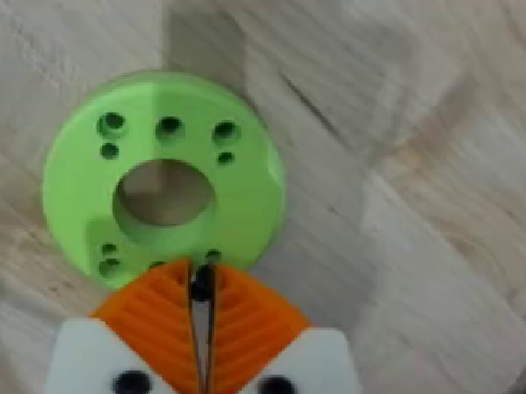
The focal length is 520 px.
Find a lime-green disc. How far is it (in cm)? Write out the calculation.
Pixel: (161, 115)
Edge pixels: (43, 193), (278, 156)
Size in the image = sqrt((278 - 43)^2 + (193 - 156)^2) = 238 px
Physical size ≈ 8.4 cm
Distance = focal length * physical size / size in the image = 520 * 8.4 / 238 = 18.4 cm
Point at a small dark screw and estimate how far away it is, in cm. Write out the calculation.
Pixel: (132, 386)
Edge pixels: (113, 384), (151, 384)
Size in the image = 151 - 113 = 38 px
Physical size ≈ 1.0 cm
Distance = focal length * physical size / size in the image = 520 * 1.0 / 38 = 13.7 cm
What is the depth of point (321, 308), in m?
0.244
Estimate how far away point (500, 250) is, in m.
0.230
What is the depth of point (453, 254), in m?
0.230
